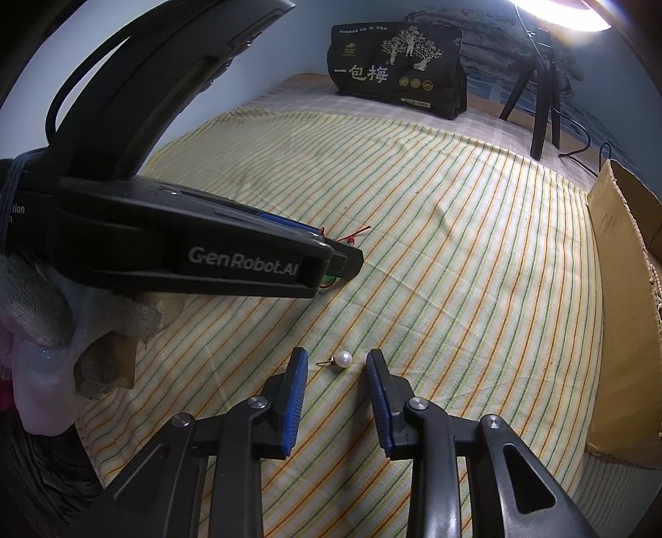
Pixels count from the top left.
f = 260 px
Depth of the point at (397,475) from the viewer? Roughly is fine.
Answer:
91 millimetres
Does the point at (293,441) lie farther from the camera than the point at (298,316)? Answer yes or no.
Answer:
no
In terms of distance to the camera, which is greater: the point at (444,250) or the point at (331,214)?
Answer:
the point at (331,214)
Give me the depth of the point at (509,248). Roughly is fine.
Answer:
145 millimetres
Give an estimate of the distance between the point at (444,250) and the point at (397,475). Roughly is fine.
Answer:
133 millimetres
